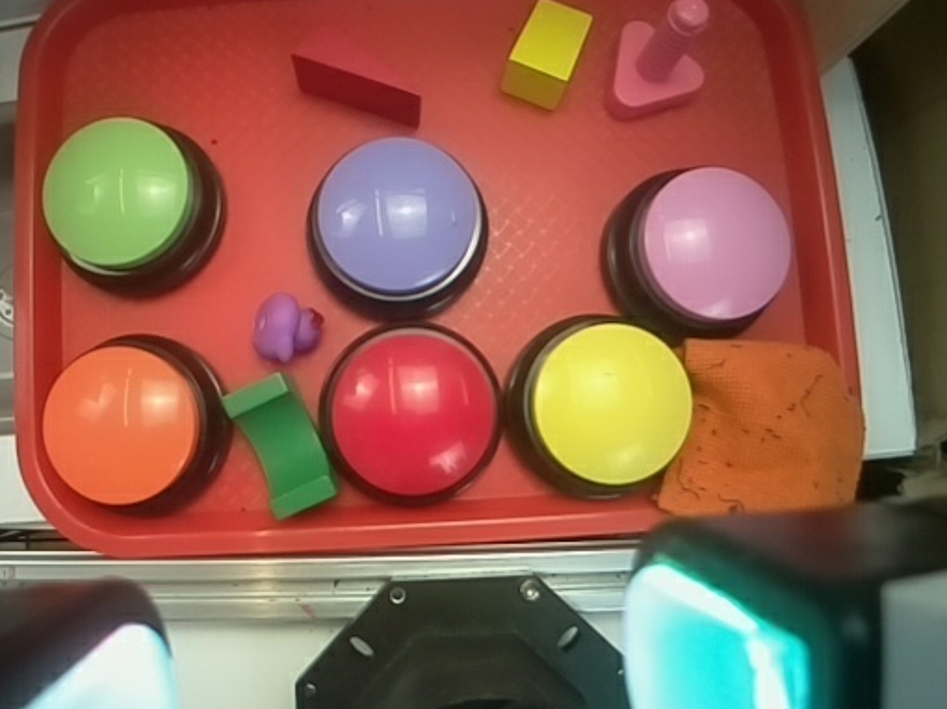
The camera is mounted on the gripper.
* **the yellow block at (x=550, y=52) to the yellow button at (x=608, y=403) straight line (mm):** 170
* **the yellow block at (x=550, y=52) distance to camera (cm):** 29
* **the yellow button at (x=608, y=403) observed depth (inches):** 11
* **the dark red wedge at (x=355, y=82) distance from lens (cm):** 29
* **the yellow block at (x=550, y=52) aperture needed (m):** 0.03
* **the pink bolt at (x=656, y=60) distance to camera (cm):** 28
